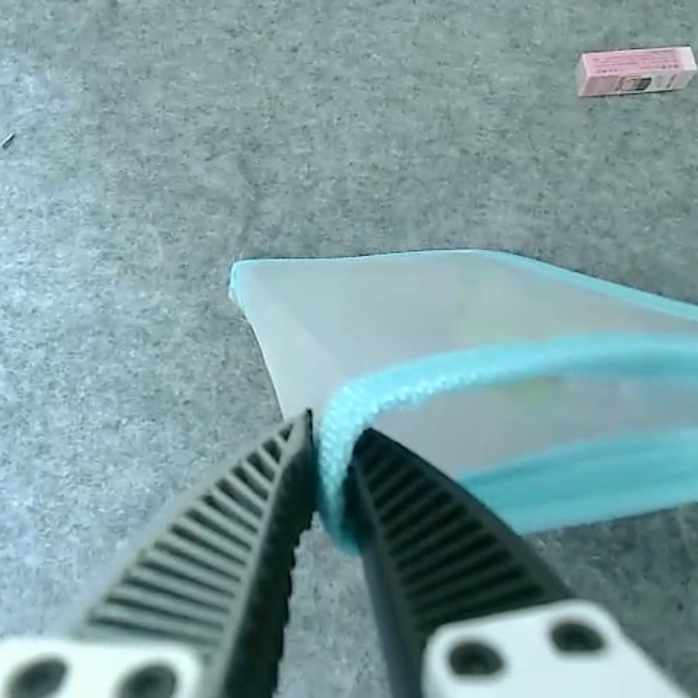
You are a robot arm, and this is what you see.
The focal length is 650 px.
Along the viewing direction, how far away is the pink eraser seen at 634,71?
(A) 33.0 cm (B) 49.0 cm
A
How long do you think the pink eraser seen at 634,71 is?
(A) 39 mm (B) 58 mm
B
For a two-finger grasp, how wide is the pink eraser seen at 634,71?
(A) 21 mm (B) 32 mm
A
